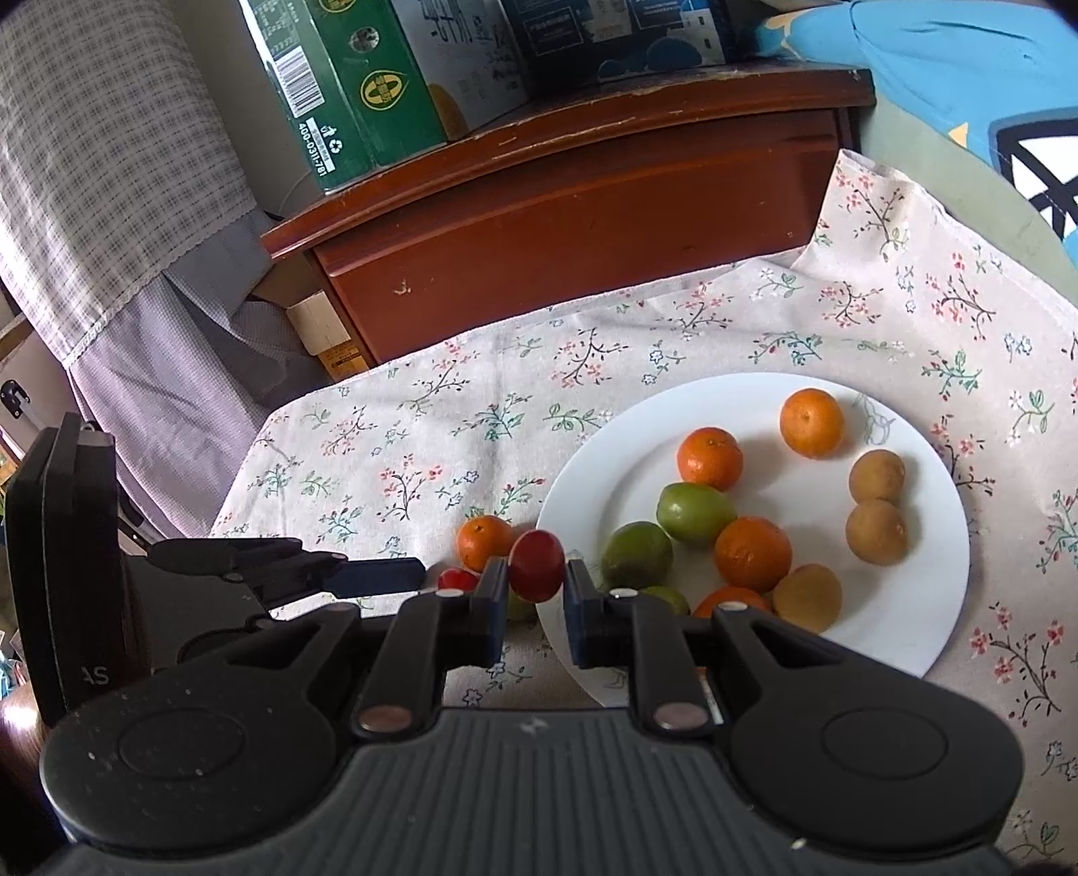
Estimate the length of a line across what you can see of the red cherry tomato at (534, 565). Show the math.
Real size ~ 1.5 cm
Edge pixels: (509, 565), (564, 567)
Size in the image = sqrt((564 - 509)**2 + (567 - 565)**2) = 55 px
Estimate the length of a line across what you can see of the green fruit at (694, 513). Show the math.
Real size ~ 2.7 cm
Edge pixels: (680, 541), (708, 486)
Size in the image = sqrt((708 - 680)**2 + (541 - 486)**2) = 62 px
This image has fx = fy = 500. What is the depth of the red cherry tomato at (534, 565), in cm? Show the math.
Distance from the camera = focal length * real size / size in the image = 500 * 1.5 / 55 = 13.6 cm
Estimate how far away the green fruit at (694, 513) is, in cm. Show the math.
Distance from the camera = focal length * real size / size in the image = 500 * 2.7 / 62 = 21.8 cm
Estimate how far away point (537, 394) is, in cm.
34.6
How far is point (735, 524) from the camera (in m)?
0.19
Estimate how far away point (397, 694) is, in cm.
6.1
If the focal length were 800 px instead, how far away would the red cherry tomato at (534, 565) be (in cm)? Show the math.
Distance from the camera = focal length * real size / size in the image = 800 * 1.5 / 55 = 21.8 cm
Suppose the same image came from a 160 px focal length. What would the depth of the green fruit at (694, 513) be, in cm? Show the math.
Distance from the camera = focal length * real size / size in the image = 160 * 2.7 / 62 = 7.0 cm
